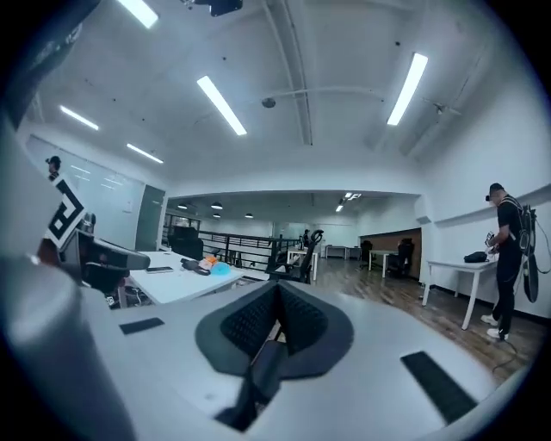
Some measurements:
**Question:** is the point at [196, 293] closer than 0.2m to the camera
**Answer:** No

